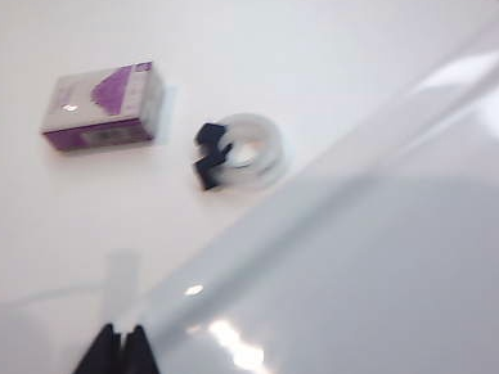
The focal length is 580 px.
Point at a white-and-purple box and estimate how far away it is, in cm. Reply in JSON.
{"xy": [111, 106], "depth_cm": 38.5}
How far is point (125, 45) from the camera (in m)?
0.477
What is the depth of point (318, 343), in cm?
25.5
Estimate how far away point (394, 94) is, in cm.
34.1
